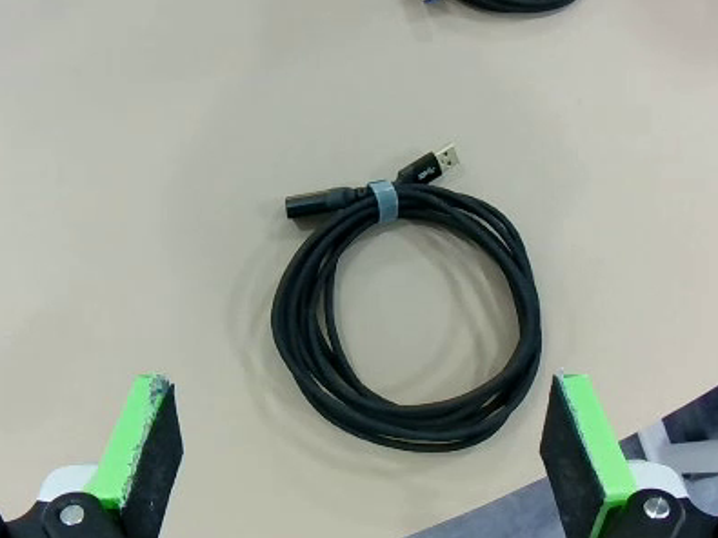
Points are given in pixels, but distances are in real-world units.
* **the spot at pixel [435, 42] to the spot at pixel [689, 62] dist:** 0.182 m
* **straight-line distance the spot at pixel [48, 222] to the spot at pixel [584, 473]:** 0.310 m
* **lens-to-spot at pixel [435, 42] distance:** 0.380 m
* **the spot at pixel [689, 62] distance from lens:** 0.397 m
